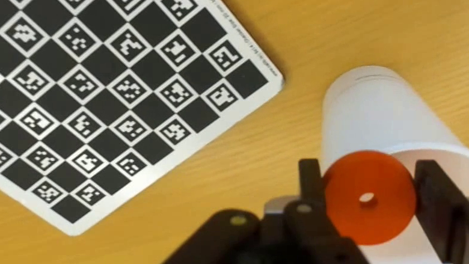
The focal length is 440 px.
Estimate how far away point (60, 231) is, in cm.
35.1
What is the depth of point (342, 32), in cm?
27.2
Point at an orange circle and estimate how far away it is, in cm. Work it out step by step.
Pixel: (369, 183)
Opposite edges: (367, 150), (374, 245)
Size in the image = sqrt((374 - 367)^2 + (245 - 150)^2) = 95 px
True size ≈ 3.8 cm
Distance = focal length * true size / size in the image = 440 * 3.8 / 95 = 17.6 cm
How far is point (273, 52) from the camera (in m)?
0.28
